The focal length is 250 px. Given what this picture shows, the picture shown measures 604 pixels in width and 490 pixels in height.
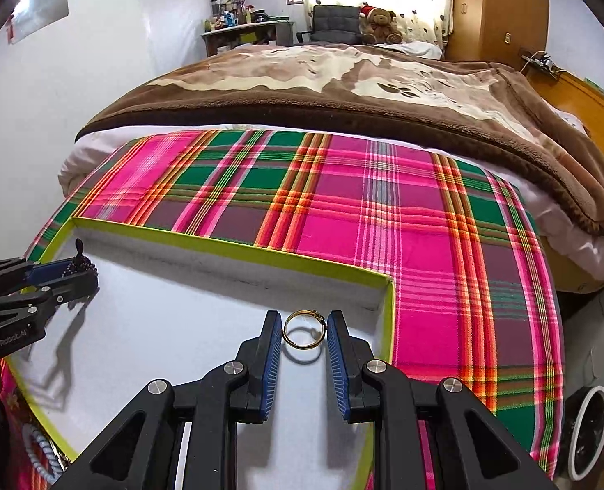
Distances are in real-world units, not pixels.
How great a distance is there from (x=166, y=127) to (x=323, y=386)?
54.5 centimetres

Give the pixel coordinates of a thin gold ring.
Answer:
(304,329)

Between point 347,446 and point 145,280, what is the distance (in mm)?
165

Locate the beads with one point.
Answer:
[80,266]

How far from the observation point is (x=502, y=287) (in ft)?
0.453

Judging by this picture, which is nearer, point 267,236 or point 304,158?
point 267,236

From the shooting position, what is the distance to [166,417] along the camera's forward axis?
0.051m

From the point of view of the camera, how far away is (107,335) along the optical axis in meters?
0.127

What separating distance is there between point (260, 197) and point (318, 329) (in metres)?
0.120

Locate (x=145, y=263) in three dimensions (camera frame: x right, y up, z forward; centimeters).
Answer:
(-11.6, -1.3, 16.2)

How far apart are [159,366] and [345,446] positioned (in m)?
0.111

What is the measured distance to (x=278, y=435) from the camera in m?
0.097

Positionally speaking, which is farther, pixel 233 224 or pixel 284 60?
pixel 284 60

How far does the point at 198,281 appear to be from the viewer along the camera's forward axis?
15.2 centimetres

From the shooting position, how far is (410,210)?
0.189 meters

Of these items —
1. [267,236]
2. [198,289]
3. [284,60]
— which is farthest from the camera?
[284,60]

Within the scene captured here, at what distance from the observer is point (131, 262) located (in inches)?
6.46

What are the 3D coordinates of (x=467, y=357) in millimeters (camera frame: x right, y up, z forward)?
(97, -64, 113)

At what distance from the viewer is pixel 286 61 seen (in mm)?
802
